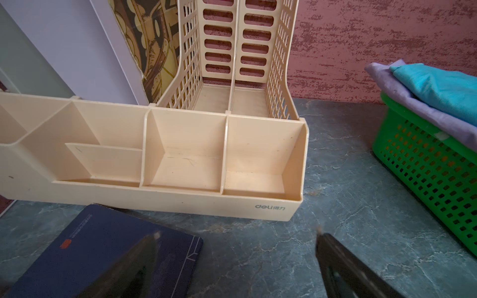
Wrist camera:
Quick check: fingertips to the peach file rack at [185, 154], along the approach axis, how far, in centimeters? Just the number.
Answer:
12.2
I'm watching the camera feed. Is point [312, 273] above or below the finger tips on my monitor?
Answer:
below
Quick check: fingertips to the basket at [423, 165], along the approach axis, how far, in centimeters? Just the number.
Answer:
12.1
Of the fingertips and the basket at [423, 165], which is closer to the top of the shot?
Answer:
the basket at [423, 165]
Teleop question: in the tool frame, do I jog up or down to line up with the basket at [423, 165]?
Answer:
down
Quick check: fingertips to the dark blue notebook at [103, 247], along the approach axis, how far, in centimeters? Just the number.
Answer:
3.5
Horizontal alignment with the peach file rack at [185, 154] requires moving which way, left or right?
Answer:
left
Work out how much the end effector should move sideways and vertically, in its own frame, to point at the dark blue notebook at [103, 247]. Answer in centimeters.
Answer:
12.2 to the left; 5.7 down
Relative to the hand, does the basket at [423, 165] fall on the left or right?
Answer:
right
